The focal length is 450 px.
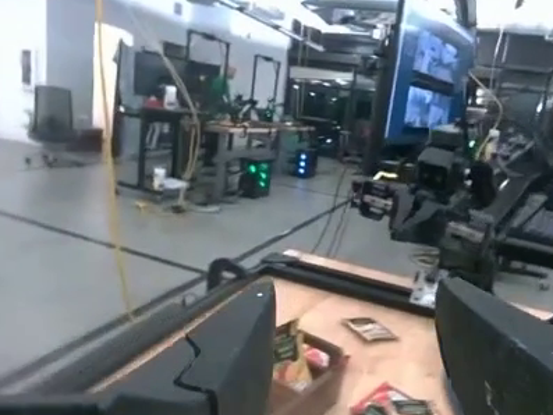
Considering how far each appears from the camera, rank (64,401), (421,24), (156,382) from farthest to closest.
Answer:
(421,24) > (156,382) > (64,401)

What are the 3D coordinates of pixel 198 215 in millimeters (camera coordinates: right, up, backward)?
(-715, -72, -4264)

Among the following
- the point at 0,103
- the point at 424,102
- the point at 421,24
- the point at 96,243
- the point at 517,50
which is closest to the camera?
the point at 421,24

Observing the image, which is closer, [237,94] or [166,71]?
[166,71]

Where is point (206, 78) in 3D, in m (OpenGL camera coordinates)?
(-0.702, 1.316, -4.684)

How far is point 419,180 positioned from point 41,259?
9.266 ft

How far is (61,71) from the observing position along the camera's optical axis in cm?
519.7

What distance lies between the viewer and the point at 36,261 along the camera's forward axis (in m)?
2.838

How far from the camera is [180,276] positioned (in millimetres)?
2856

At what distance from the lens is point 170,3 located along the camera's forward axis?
4.968 m

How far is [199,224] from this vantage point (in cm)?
396.6

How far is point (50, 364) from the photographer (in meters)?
1.868

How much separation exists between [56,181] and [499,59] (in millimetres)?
4751

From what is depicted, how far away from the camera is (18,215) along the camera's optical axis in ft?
12.041

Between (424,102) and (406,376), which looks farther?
(424,102)

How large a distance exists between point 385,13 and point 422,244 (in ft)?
17.035

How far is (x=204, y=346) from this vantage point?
72 millimetres

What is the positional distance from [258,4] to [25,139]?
305.0 centimetres

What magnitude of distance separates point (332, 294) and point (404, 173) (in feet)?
0.948

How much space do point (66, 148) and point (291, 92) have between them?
2689mm

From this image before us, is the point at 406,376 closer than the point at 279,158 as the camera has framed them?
Yes

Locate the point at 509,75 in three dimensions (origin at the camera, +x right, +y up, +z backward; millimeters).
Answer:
(2427, 1375, -4525)

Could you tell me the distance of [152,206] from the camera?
435.3 centimetres
